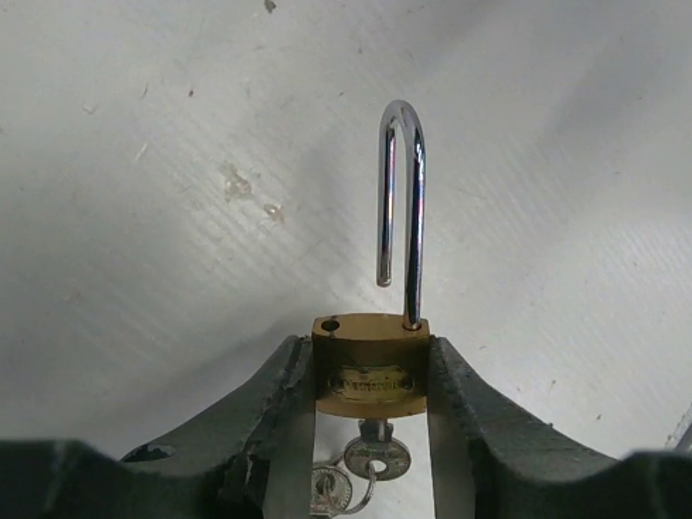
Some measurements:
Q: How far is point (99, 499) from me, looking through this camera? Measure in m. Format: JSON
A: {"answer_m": 0.034}
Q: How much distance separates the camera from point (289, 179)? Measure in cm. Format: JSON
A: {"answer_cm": 16.7}
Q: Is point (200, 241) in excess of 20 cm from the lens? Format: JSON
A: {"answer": false}
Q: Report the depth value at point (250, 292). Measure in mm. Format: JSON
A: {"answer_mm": 164}
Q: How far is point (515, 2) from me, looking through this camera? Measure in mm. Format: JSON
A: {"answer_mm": 195}
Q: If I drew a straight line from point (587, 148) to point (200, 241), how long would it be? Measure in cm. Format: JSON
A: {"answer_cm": 14.7}
